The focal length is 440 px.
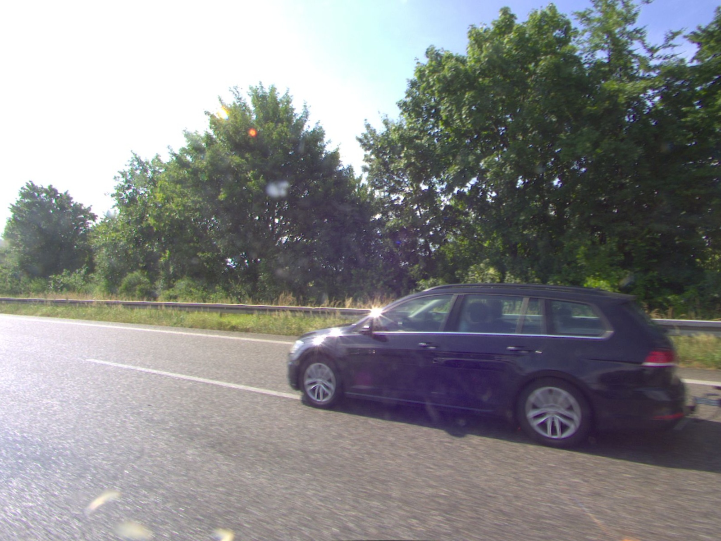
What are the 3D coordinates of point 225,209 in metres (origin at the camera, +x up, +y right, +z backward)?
(2.73, -6.22, -21.02)

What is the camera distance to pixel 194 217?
2301 cm

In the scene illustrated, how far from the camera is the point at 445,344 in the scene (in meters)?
4.39

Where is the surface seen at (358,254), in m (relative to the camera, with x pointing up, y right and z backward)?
(0.66, -0.04, -19.50)

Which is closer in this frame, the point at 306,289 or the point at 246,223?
the point at 306,289

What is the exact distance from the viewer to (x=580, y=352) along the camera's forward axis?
3768 mm

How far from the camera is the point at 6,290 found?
3205 centimetres

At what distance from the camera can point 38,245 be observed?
34522mm

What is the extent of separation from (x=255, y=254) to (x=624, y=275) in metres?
15.1

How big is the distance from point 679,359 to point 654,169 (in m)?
10.4

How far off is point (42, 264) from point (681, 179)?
126ft

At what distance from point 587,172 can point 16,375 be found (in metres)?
13.2

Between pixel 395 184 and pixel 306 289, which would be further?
pixel 306 289

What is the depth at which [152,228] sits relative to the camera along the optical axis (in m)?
26.1

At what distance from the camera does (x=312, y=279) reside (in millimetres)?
17772

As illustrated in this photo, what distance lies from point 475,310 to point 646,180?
9.44 metres

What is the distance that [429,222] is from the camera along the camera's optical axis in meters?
17.2

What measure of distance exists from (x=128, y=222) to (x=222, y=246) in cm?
1095

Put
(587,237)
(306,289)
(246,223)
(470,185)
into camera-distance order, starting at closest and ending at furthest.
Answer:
(587,237) < (470,185) < (306,289) < (246,223)

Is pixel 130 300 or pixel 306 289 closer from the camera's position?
pixel 306 289

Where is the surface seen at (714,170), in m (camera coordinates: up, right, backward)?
(2.29, 8.44, -10.15)

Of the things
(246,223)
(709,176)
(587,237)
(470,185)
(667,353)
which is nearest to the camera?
(667,353)

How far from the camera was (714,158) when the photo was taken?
33.9ft
